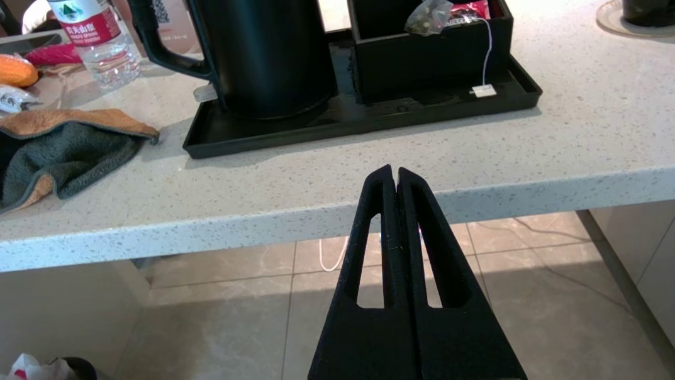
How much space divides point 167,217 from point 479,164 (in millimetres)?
276

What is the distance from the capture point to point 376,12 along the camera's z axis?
0.486 m

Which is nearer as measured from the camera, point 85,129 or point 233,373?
point 85,129

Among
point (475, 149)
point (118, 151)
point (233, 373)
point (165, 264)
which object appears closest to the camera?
point (475, 149)

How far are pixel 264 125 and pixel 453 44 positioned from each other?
220mm

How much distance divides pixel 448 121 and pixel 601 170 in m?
0.144

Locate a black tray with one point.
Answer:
(360, 119)

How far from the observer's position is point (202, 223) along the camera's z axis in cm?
35.4

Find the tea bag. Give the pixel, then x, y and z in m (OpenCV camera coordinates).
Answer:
(428, 12), at (0.091, -0.179, 0.411)

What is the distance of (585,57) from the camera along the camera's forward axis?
44.9 cm

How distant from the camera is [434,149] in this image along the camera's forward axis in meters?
0.376

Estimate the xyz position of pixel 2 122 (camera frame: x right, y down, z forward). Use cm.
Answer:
(-32.3, -6.5, 41.1)

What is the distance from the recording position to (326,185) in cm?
36.4

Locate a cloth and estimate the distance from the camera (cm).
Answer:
(51, 153), 41.3 cm

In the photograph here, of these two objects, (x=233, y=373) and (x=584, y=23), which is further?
(x=233, y=373)

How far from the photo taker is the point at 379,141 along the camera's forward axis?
1.314 ft

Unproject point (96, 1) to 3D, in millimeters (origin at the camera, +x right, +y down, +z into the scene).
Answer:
(-305, -239, 536)

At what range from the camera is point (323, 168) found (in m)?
0.382

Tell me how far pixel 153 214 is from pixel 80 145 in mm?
125

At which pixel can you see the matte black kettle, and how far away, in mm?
(264,39), 405 mm

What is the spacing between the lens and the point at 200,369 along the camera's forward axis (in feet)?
3.583
